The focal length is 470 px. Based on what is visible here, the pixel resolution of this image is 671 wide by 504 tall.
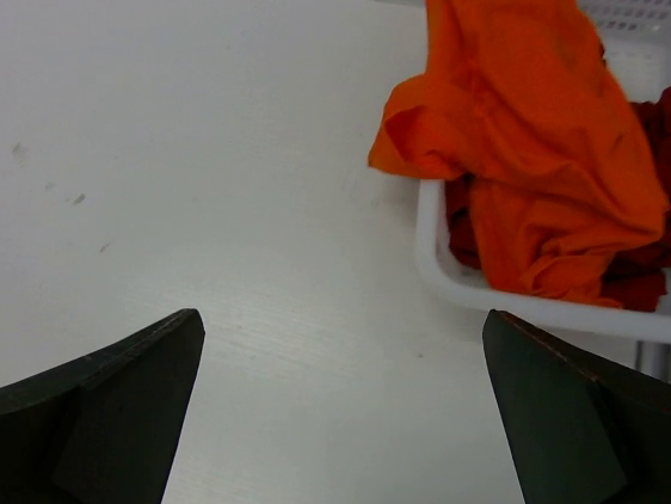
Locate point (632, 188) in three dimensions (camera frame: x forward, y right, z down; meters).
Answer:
(0.291, 0.187, -0.040)

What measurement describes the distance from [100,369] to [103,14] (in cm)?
56.9

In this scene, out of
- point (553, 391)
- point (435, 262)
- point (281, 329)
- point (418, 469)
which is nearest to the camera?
point (553, 391)

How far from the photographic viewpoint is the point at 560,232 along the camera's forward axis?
0.34 m

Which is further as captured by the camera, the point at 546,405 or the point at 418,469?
the point at 418,469

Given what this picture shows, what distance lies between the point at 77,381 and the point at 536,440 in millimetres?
99

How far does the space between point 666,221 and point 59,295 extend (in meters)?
0.53

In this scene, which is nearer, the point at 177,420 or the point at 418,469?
the point at 177,420

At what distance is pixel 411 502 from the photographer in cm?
36.5

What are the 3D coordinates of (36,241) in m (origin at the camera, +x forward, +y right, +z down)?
(0.454, -0.289, -0.010)

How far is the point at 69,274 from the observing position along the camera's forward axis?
0.44 m

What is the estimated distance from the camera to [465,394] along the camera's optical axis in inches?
15.17

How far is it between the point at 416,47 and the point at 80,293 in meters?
0.41

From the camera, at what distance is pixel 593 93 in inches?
12.68

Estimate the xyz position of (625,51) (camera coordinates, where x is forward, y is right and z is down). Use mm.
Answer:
(464, 291, -201)

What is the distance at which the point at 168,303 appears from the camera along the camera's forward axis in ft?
1.40

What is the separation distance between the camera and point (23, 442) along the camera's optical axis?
6.9 cm

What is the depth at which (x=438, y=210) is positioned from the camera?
33.0 cm

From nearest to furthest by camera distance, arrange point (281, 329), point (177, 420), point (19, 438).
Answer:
point (19, 438)
point (177, 420)
point (281, 329)

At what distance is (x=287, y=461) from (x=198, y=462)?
0.240ft

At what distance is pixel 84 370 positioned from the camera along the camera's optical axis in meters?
0.09

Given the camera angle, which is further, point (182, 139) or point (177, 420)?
point (182, 139)

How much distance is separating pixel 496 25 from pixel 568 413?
12.93 inches
